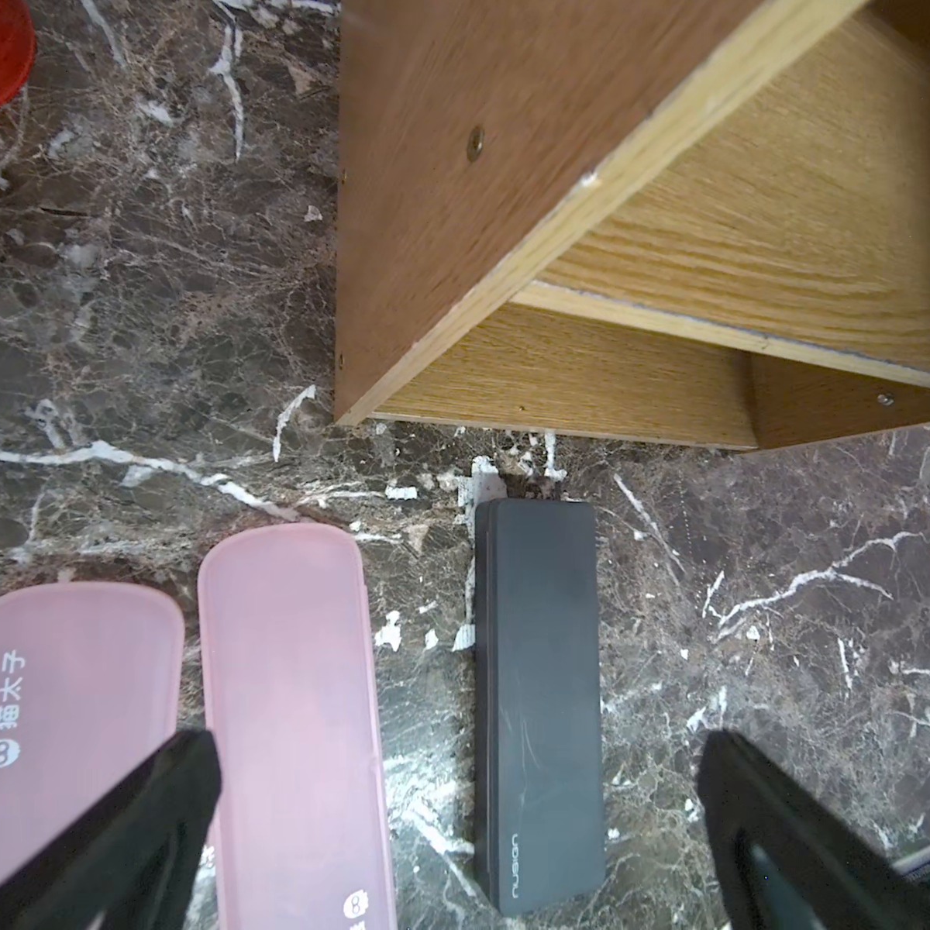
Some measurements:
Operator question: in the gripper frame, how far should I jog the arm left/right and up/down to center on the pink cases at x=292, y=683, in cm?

7.4 to the left, 10.1 down

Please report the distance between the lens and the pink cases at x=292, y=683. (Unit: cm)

23.5

